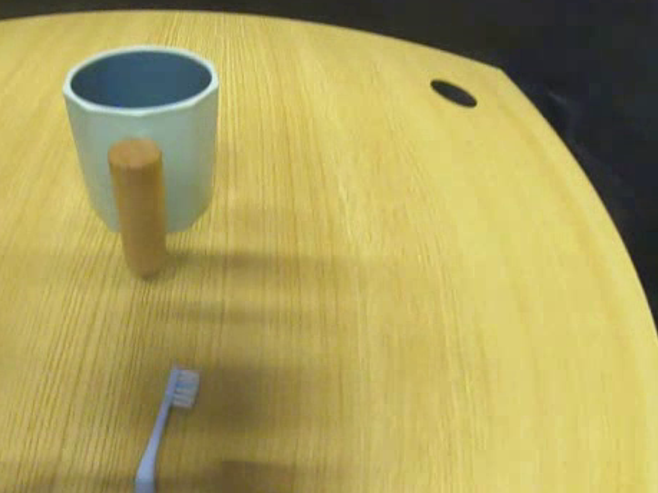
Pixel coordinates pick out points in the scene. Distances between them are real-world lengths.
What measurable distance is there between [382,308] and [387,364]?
3.8 cm

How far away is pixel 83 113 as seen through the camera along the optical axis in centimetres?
18.7

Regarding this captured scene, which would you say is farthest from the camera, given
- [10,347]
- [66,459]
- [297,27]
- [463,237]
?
[297,27]

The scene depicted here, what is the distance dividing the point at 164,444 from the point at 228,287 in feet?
0.332

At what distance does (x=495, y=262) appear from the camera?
12.77 inches

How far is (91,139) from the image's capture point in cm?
20.0

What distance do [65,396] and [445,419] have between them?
199 mm

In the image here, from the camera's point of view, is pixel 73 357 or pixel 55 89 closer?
pixel 73 357

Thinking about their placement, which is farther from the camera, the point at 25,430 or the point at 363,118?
the point at 363,118

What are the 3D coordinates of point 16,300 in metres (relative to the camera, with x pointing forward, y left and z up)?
(0.200, 0.163, -0.029)

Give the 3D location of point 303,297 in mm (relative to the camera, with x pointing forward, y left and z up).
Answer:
(253, 14, -31)

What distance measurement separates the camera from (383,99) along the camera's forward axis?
429 mm

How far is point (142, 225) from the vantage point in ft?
0.636

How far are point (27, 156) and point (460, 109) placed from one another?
1.368 feet

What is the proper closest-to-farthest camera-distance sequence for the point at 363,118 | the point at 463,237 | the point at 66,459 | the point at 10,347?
1. the point at 66,459
2. the point at 10,347
3. the point at 463,237
4. the point at 363,118

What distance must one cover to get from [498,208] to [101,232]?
0.304 meters

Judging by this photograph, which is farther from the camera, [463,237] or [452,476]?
[463,237]

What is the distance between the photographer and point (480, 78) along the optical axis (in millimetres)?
552

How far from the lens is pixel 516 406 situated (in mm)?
254

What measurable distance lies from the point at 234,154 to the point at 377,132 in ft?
0.435

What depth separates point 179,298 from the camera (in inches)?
9.06

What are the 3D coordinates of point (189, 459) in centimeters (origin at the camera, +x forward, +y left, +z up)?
(17.8, 5.6, -10.7)

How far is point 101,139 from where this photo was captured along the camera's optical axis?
0.196 m
